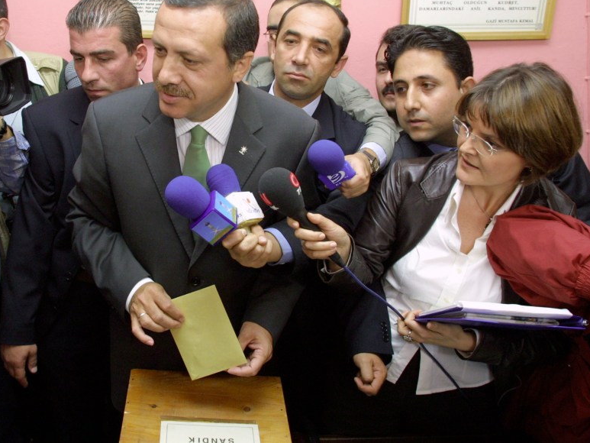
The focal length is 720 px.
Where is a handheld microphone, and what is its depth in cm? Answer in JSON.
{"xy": [288, 200], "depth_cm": 140.5}
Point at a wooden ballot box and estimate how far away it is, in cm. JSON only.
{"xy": [204, 403], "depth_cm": 156.5}
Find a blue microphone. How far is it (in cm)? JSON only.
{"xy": [201, 208], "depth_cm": 137.3}
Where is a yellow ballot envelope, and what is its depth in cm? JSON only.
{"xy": [206, 334], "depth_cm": 152.3}
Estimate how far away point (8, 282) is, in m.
2.026
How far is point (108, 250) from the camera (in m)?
1.680
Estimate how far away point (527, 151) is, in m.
1.674
